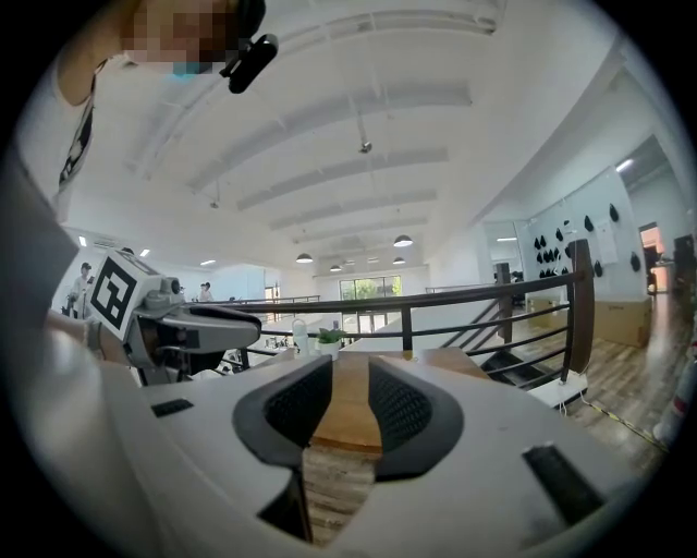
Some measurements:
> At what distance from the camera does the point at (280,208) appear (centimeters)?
I'd say 476.3 cm.
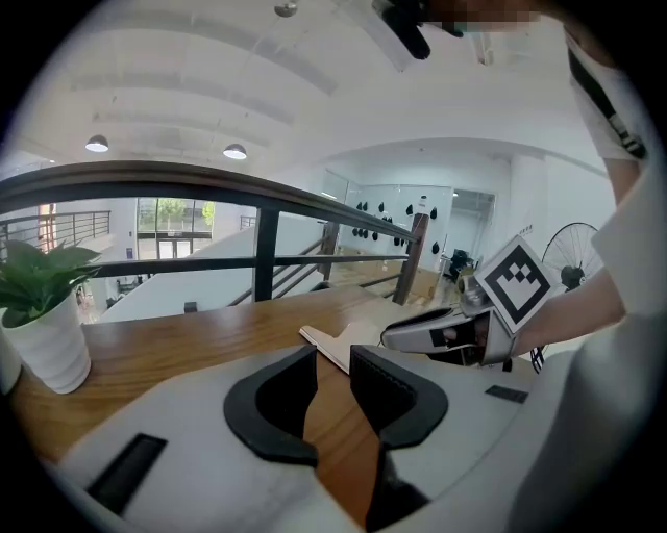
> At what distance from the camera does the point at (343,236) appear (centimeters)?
I'd say 461.6 cm.
